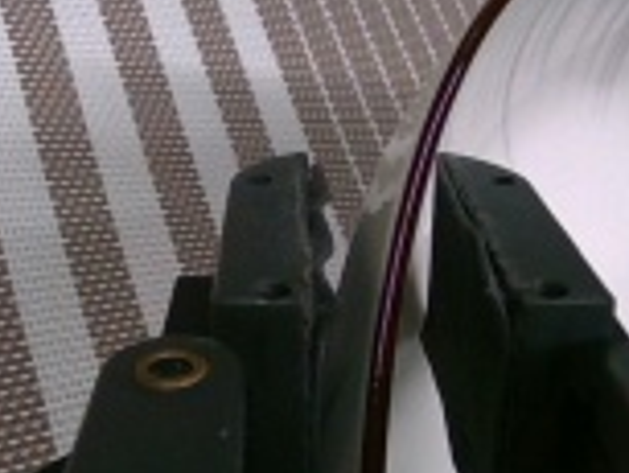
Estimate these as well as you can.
### Under 10 centimetres from the camera, the spot at pixel 298,133?
no

### Please estimate how far the spot at pixel 355,162 lies from the spot at pixel 10,318.
9.8 centimetres

### Which is farther out, the spot at pixel 170,429 or the spot at pixel 400,63?
That would be the spot at pixel 400,63.

